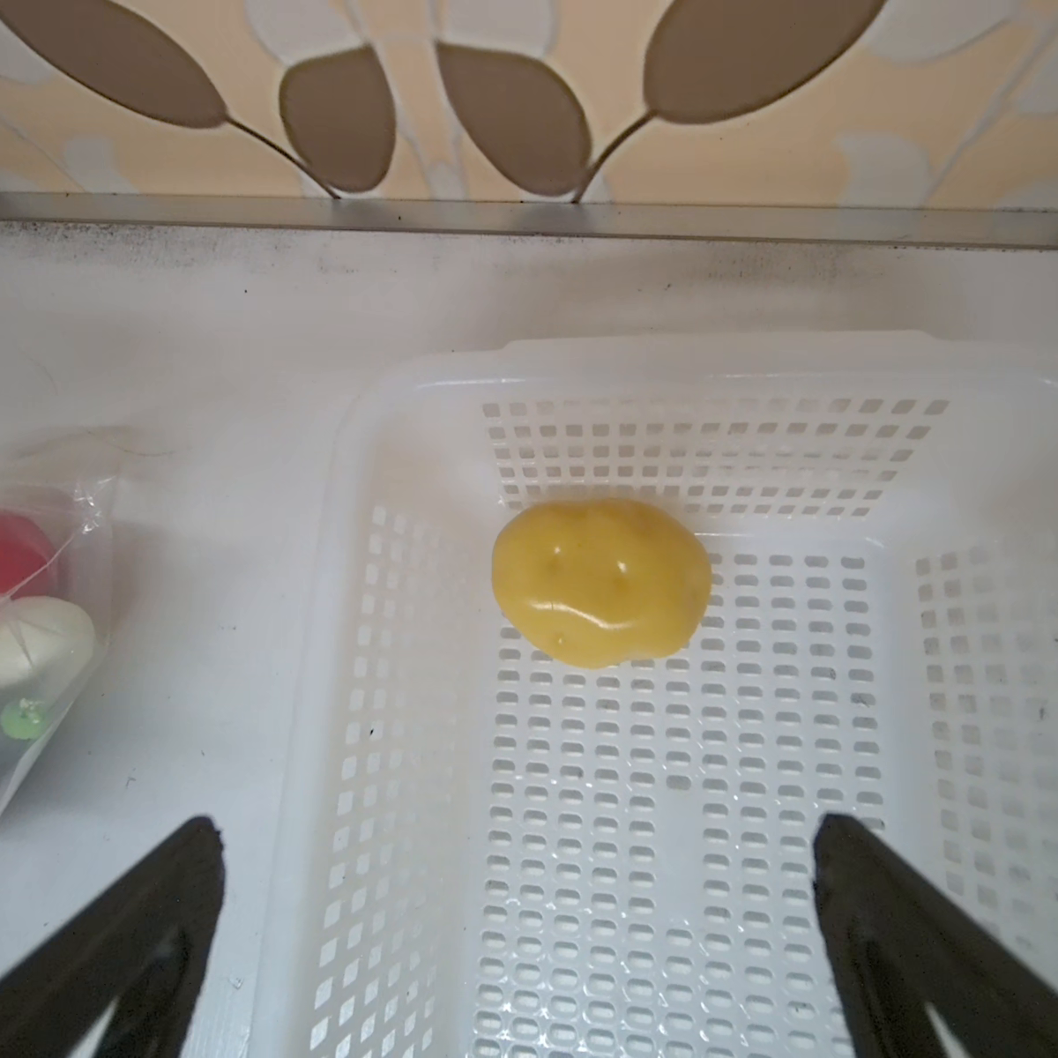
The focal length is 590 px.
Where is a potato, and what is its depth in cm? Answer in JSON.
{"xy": [601, 583], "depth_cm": 23.9}
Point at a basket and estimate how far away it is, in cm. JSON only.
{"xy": [705, 353], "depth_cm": 20.3}
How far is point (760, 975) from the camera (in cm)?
24.7
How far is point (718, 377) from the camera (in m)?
0.20
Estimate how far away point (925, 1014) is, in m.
0.07
